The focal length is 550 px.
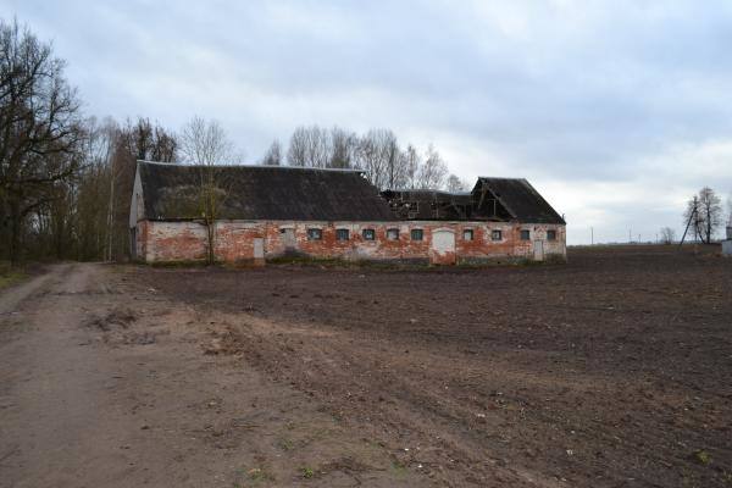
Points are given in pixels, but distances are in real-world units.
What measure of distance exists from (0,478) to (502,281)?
20341mm

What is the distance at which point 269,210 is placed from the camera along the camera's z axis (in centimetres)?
3275

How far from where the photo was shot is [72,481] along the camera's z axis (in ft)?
12.2

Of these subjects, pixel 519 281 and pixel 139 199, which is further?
pixel 139 199

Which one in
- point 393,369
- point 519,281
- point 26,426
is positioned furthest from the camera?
point 519,281

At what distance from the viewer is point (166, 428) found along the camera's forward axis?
15.6ft

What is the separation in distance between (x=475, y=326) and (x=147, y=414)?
22.5 ft

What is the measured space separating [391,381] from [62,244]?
4464cm

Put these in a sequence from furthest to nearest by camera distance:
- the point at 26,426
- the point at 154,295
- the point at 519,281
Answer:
1. the point at 519,281
2. the point at 154,295
3. the point at 26,426

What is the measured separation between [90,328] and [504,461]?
8.57m

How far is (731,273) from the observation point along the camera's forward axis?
2389cm

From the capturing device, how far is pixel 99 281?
20906 mm

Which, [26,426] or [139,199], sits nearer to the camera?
[26,426]

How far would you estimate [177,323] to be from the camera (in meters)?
10.7

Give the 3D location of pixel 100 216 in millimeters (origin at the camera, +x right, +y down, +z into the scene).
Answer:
(-21900, -2265, 45469)

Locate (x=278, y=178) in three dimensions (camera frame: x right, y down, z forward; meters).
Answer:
(-5.70, -4.27, 36.03)

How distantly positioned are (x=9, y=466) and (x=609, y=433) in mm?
4722

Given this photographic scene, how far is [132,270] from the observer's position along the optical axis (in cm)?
2745

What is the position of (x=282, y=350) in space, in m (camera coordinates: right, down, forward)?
(-1.22, 1.56, 8.05)

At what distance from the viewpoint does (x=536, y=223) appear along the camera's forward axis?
125ft

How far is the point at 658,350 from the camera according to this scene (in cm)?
817

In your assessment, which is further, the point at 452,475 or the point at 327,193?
the point at 327,193

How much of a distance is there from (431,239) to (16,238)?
23.5 m
